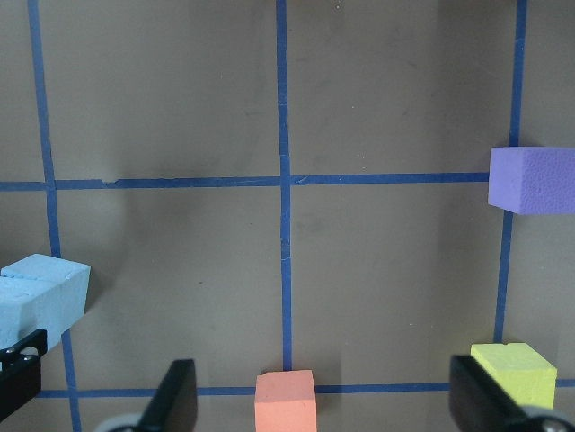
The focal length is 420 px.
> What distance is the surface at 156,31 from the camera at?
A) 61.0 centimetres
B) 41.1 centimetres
B
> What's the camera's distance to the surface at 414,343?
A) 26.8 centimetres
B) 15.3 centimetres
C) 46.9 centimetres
C
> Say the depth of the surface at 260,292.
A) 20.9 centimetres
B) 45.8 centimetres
B
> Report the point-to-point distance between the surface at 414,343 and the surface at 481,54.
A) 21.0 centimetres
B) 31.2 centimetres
B
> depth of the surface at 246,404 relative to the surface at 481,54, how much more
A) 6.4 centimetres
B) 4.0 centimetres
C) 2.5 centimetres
A
